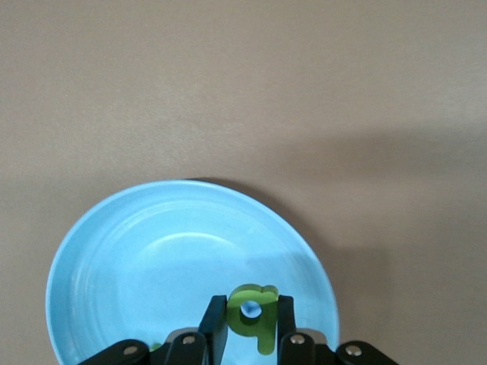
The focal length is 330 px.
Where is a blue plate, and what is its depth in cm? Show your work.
Location: (138, 269)
Endpoints: (48, 280), (317, 259)
Apparent span = sqrt((317 - 48)^2 + (280 - 259)^2) = 270 px
True span: about 18.1 cm
Distance = focal length * true span / apparent span = 330 * 18.1 / 270 = 22.1 cm
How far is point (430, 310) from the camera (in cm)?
22.7
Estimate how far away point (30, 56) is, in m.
0.22
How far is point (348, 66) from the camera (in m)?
0.20
